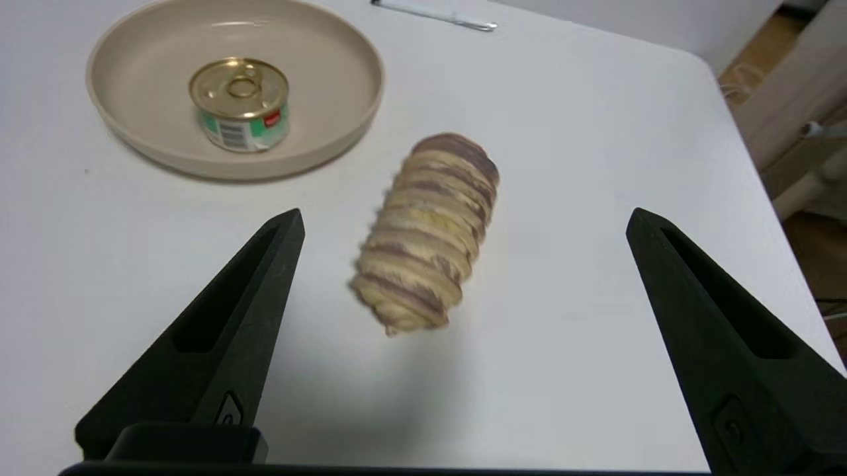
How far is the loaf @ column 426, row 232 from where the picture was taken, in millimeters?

Approximately 248 mm.

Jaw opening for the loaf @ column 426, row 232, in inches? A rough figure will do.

Approximately 3 in.

